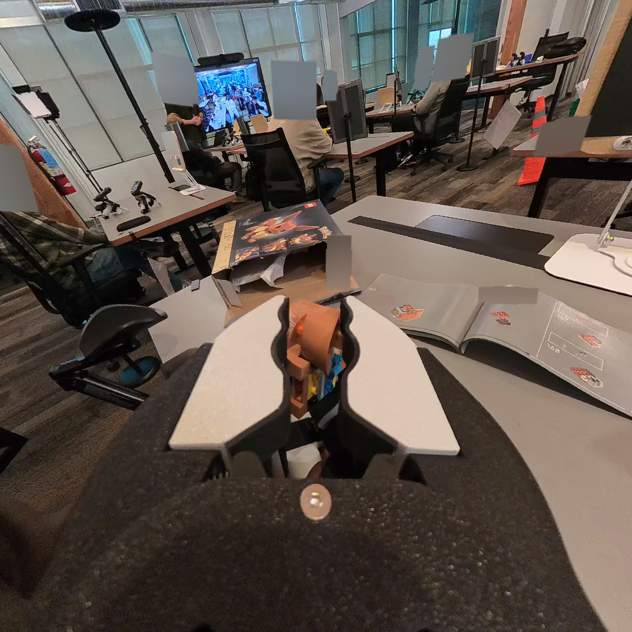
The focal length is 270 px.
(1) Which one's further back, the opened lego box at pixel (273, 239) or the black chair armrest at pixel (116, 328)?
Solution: opened lego box
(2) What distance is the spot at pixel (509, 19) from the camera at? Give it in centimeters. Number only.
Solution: 435.7
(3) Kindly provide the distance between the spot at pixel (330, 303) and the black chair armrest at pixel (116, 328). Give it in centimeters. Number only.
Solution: 32.3
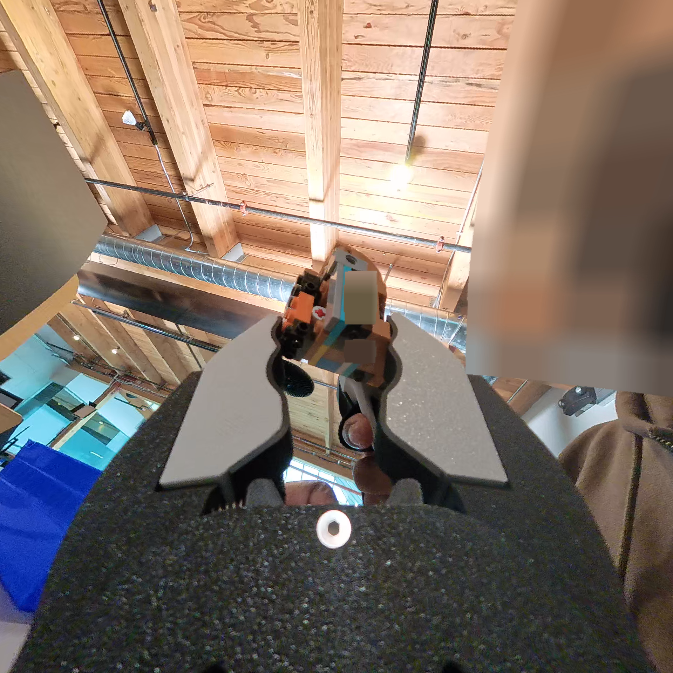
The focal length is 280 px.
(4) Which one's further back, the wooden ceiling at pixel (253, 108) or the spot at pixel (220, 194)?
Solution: spot at pixel (220, 194)
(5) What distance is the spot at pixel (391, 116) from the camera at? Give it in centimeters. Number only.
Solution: 199.9
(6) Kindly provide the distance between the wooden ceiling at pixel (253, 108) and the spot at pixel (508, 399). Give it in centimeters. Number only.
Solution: 387.9
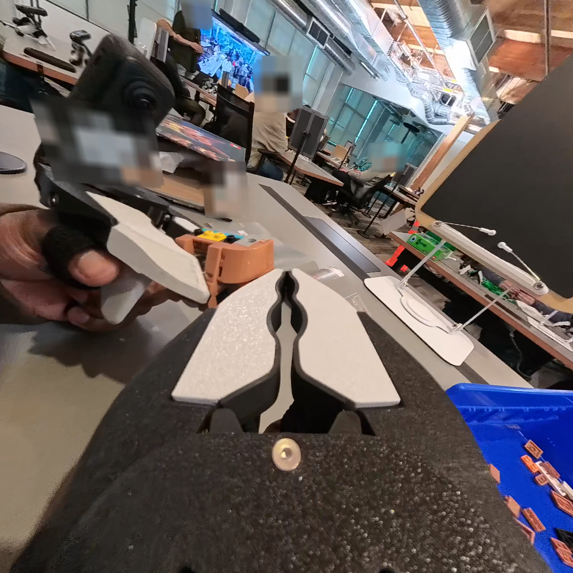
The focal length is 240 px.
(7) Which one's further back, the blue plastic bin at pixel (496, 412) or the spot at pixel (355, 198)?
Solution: spot at pixel (355, 198)
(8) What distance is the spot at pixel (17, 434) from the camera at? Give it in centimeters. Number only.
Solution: 14.1
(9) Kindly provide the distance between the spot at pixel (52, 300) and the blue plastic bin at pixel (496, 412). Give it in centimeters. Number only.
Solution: 38.4
